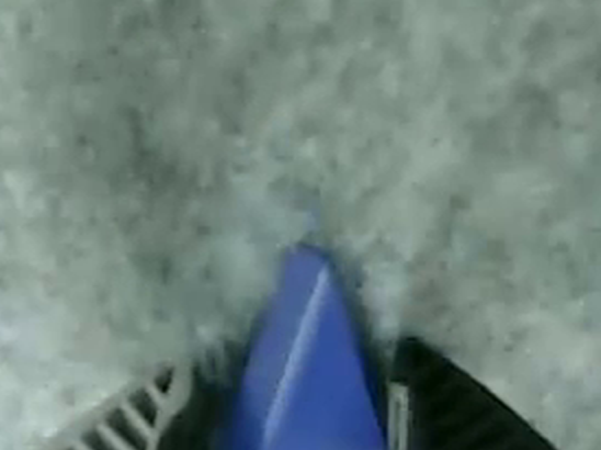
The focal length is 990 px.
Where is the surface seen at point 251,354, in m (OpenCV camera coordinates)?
(-0.006, 0.015, 0.115)

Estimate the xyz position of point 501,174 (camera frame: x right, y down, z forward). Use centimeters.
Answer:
(2.1, -0.5, 10.5)

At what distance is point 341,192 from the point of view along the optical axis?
105mm

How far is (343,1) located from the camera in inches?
3.70

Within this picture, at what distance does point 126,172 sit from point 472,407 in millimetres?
45

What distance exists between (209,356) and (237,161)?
26 mm

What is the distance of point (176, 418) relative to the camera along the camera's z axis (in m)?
0.107

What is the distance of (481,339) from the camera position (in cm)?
11.7

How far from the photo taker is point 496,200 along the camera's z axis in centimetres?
10.7

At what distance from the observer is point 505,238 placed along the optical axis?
4.32 inches

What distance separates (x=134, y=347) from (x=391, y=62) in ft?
0.144

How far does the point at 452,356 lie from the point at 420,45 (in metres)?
0.040

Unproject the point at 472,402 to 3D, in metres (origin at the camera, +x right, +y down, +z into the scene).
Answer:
(0.019, 0.020, 0.109)

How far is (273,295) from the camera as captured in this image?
11.1cm

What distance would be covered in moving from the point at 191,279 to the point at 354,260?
0.018 m

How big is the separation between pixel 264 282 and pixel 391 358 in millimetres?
19

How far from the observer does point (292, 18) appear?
0.094 meters

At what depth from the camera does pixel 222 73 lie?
0.317 ft
